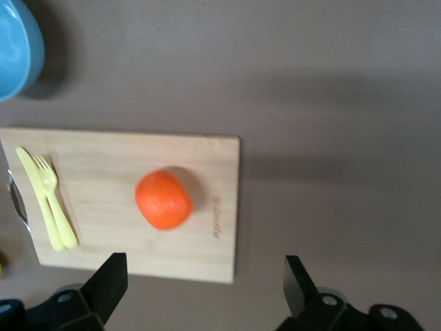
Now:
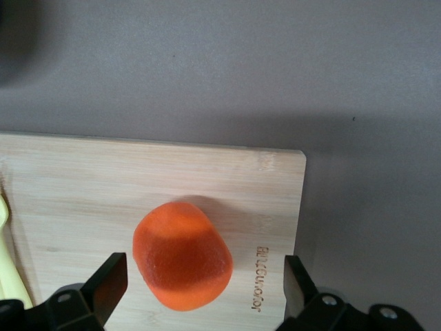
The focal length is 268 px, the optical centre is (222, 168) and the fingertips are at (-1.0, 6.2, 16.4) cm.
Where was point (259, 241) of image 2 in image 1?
[214, 193]
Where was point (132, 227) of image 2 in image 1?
[134, 186]
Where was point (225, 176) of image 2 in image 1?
[190, 153]
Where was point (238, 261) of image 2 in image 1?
[201, 206]
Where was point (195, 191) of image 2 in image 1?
[172, 163]
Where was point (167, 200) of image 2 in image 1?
[155, 169]
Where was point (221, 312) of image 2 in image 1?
[195, 239]
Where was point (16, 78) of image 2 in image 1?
[56, 94]
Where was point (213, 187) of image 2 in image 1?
[183, 161]
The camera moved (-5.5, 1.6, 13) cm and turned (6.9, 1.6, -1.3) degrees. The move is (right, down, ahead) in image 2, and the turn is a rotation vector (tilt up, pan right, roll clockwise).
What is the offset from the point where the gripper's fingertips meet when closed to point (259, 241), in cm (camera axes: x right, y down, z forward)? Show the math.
Match in image 1: (214, 193)
Lens distortion: small
Corrected for the turn = (214, 193) rotated by (-6.9, -1.6, 1.3) degrees = (205, 226)
Disparity in x = 205 - 259 = -54 px
Pixels from centre = 205 - 222 = -17 px
Depth = (focal length · move right - pixels from centre · move ahead) / disparity = (268 · (-5.5) - (-17) · 13) / (-54) = (-1474 - (-221)) / (-54) = -1253 / (-54) = 23.2 cm
Right of the camera = (x - centre x) · depth / focal length = (259 - 222) · 23.2 / 268 = 3.2 cm
Down from the camera = (y - centre y) · depth / focal length = (241 - 168) · 23.2 / 268 = 6.3 cm
Offset = (right, down, depth) - fingertips = (3.2, 6.3, 23.2) - (-1.0, 6.2, 16.4) = (4.2, 0.1, 6.8) cm
Is that point where the fingertips would close? no
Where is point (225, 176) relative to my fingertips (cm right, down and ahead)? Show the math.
Match in image 1: (190, 153)
Lens distortion: small
Corrected for the turn = (190, 153) rotated by (-6.9, -1.6, 1.3) degrees = (182, 185)
Disparity in x = 182 - 225 = -43 px
Pixels from centre = 182 - 222 = -40 px
Depth = (focal length · move right - pixels from centre · move ahead) / disparity = (268 · (-5.5) - (-40) · 13) / (-43) = (-1474 - (-520)) / (-43) = -954 / (-43) = 22.2 cm
Right of the camera = (x - centre x) · depth / focal length = (225 - 222) · 22.2 / 268 = 0.2 cm
Down from the camera = (y - centre y) · depth / focal length = (176 - 168) · 22.2 / 268 = 0.7 cm
Offset = (right, down, depth) - fingertips = (0.2, 0.7, 22.2) - (-1.0, 6.2, 16.4) = (1.2, -5.5, 5.8) cm
Is that point where the fingertips would close? no
